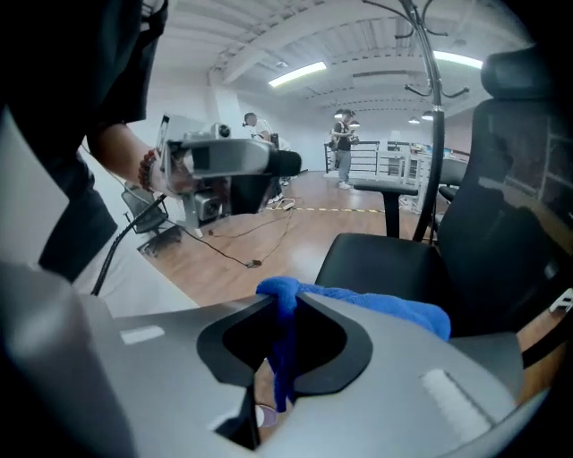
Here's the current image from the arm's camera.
**Which is further off, point (251,217) or point (376,221)?**
Point (251,217)

**Measured from the camera, is point (378,284) farther than point (198,257)?**
No

**Does point (332,236) or point (362,255) sit farther from the camera?**
Point (332,236)

**Point (405,295) is how far from the camera?**
Around 1.0 feet

**How far is point (362,255) from point (251,217)?**
Around 5.6 feet

**In three-dimensional space, how far apart are point (198,257) and point (378,284)?**
Around 5.2 feet

